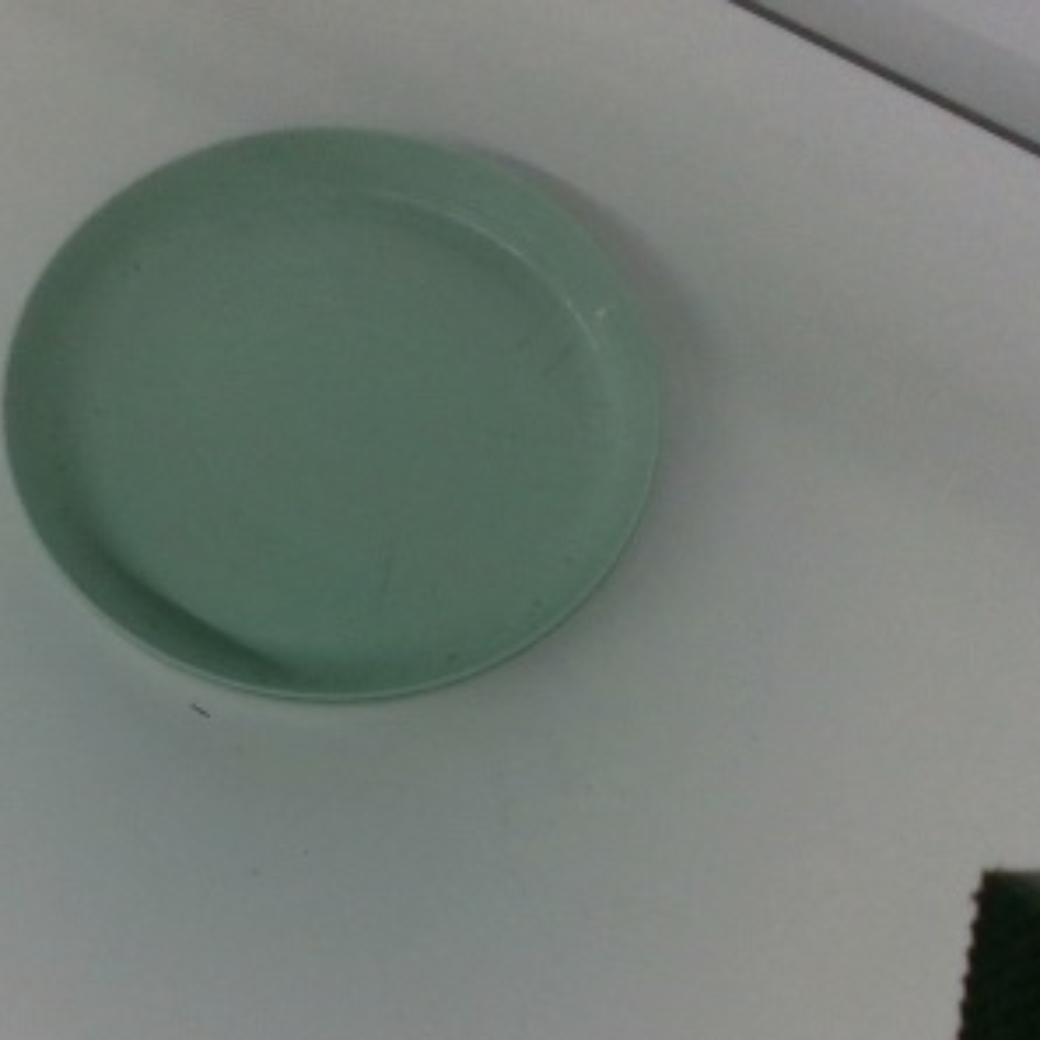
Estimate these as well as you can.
depth of the mint green bowl at pixel (x=334, y=365)
Measure in cm.
47.1 centimetres
How broad is the mint green bowl at pixel (x=334, y=365)? Measure in cm.
18.8 centimetres
